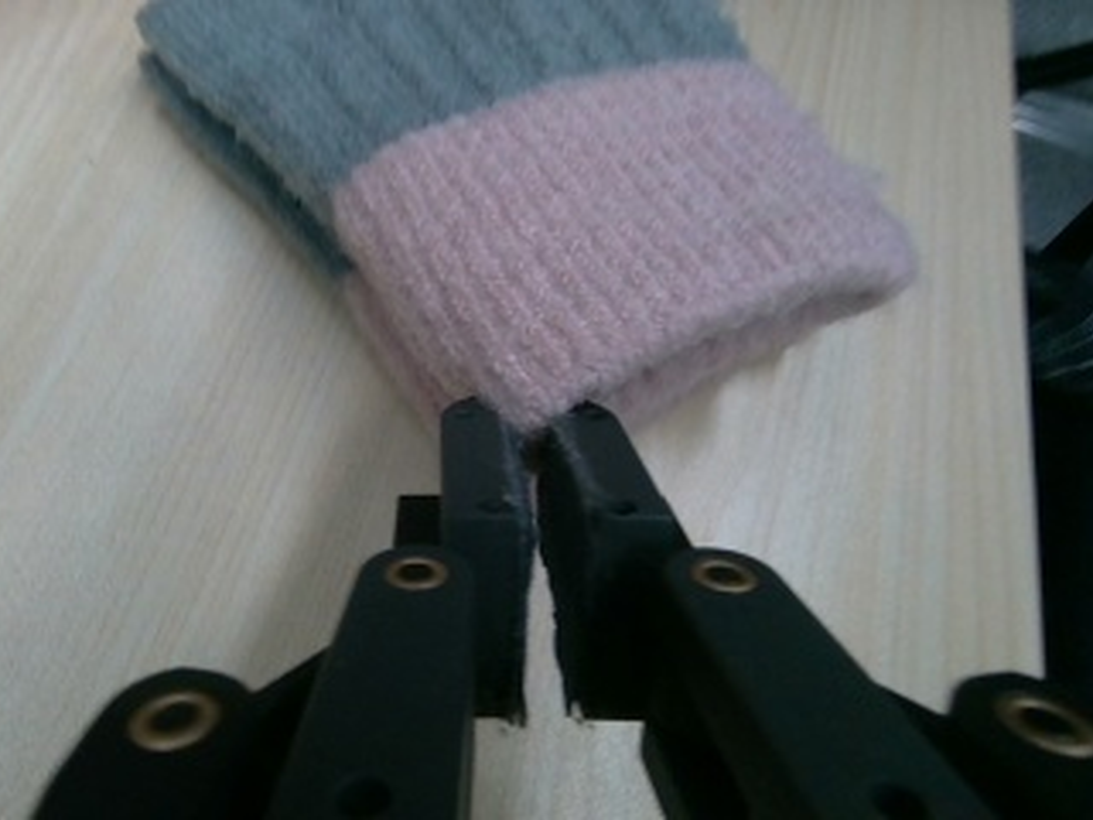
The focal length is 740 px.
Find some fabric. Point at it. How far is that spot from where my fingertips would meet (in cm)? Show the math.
Where the fingertips would meet: pixel (521, 459), depth: about 11.4 cm
Fabric: pixel (582, 213), depth: about 12.0 cm
Ahead = object depth - fingertip depth = 12.0 - 11.4 = 0.6 cm
Right of the fingertips: about 1.0 cm
Down from the fingertips: about -3.9 cm
Total distance = sqrt(ahead^2 + right^2 + down^2) = sqrt(0.6^2 + 1.0^2 + (-3.9)^2) = 4.1 cm
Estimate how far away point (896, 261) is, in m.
0.11
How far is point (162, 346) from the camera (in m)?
0.13
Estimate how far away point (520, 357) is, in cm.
9.4
